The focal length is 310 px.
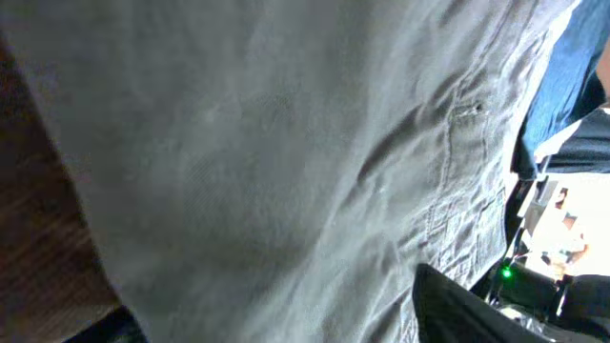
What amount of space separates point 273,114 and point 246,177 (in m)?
0.02

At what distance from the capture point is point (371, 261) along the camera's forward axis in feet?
0.63

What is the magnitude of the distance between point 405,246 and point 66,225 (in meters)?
0.20

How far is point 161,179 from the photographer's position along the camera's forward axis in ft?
0.28

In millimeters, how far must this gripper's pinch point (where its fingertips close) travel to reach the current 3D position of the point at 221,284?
32

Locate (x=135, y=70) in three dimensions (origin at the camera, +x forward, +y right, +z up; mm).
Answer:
(72, -40, 24)

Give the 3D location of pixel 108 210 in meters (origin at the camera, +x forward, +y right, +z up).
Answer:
(0.078, -0.050, -0.010)

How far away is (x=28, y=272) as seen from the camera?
0.07m

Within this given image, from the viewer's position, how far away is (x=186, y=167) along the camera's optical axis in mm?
89

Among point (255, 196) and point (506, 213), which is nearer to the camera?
point (255, 196)

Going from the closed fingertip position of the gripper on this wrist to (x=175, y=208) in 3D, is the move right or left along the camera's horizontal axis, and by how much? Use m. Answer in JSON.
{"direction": "left", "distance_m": 0.037}

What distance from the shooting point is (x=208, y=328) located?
10.8cm

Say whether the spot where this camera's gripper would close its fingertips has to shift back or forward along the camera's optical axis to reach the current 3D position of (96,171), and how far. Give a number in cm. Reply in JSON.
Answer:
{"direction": "back", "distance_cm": 2.2}

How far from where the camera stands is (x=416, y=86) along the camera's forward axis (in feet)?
0.56

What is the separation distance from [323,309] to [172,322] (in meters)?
0.10

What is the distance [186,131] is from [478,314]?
8.5cm

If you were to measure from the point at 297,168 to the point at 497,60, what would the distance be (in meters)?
0.19

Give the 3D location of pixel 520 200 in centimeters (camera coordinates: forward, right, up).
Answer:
(49.3, 34.4, -4.5)

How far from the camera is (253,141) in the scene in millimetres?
105

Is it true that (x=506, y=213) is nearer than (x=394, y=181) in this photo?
No

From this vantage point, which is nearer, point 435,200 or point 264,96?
point 264,96

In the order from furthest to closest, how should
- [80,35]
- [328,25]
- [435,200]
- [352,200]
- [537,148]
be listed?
1. [537,148]
2. [435,200]
3. [352,200]
4. [328,25]
5. [80,35]

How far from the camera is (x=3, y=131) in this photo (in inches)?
2.39

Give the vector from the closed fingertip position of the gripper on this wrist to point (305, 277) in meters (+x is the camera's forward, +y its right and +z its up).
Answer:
(0.050, 0.000, -0.016)

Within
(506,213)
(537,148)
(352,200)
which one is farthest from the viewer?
(506,213)

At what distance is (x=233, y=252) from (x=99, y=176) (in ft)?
0.17

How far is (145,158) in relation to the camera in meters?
0.08
